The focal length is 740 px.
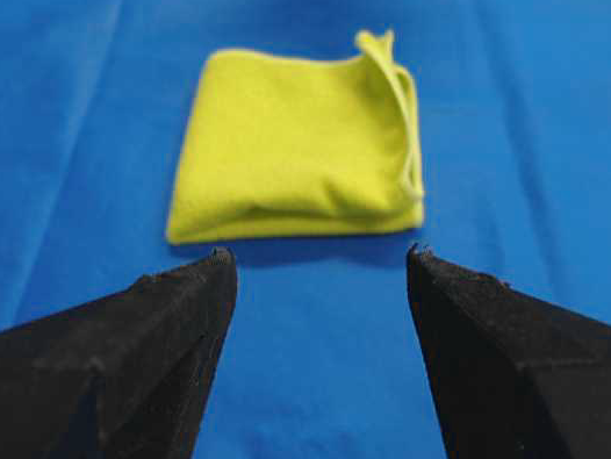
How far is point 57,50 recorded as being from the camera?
1.859 feet

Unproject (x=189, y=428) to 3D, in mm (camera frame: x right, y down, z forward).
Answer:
(-21, 36, 133)

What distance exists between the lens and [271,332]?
366mm

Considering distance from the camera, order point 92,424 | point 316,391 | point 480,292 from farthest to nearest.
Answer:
point 316,391, point 480,292, point 92,424

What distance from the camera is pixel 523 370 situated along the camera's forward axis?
93 mm

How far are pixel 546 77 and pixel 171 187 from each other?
246mm

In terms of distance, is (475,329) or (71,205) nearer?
(475,329)

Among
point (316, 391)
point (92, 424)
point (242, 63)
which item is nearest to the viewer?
point (92, 424)

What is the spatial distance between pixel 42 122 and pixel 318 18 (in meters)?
0.21

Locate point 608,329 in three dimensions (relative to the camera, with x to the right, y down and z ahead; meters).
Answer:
(0.044, 0.015, 0.107)

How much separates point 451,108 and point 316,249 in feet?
0.44

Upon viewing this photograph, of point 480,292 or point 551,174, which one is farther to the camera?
point 551,174

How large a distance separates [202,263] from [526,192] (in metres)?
0.29

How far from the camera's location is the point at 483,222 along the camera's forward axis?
39.3cm

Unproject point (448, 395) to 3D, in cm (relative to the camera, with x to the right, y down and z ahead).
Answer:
(2.6, 3.0, 13.4)

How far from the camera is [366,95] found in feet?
1.47

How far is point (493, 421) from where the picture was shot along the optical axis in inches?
4.22

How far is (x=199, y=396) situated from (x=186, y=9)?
0.50 metres

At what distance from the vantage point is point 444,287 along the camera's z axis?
131mm

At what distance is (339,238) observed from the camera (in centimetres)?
40.3

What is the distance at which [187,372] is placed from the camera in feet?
0.45

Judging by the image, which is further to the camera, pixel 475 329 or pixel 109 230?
pixel 109 230

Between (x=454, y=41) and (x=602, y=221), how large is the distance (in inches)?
7.31
